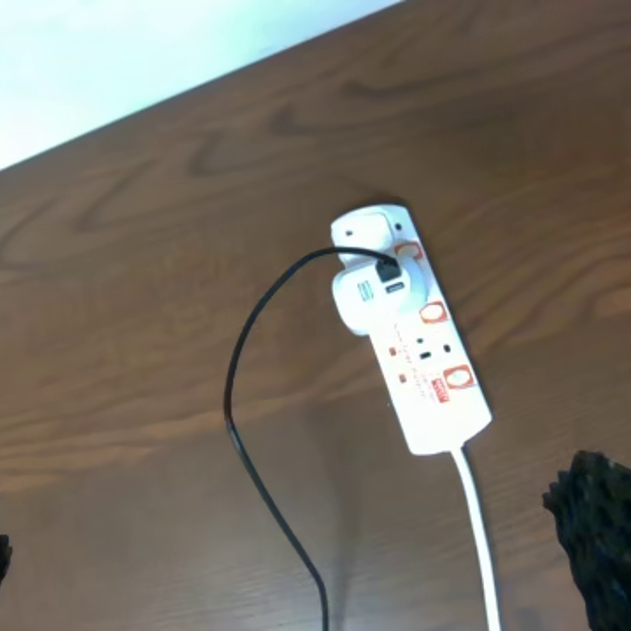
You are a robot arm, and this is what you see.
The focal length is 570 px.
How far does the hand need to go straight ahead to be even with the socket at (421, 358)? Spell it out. thirty-two centimetres
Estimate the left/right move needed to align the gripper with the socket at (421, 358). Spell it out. right by thirteen centimetres
